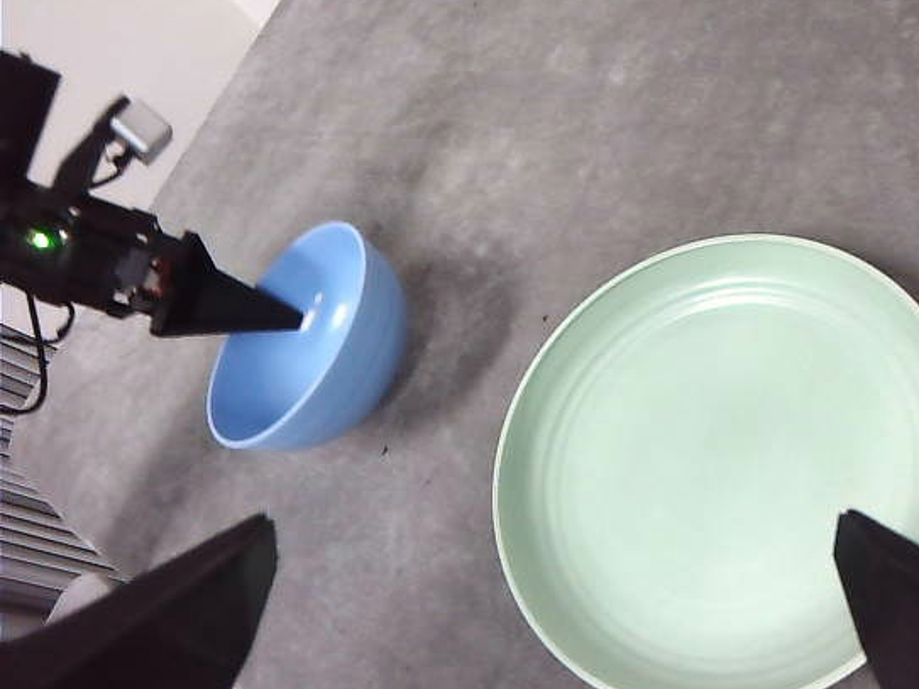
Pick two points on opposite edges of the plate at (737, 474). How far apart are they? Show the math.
Real size: about 19.5 cm
Edges: (572, 669), (883, 275)
Apparent size = sqrt((883 - 572)^2 + (669 - 275)^2) = 502 px
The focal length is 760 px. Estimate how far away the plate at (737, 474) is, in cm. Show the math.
Depth = focal length * real size / apparent size = 760 * 19.5 / 502 = 29.5 cm
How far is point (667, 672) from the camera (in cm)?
29.5
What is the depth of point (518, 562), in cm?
33.3
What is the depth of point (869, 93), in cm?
36.8
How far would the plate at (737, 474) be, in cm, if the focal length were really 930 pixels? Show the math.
Depth = focal length * real size / apparent size = 930 * 19.5 / 502 = 36.1 cm
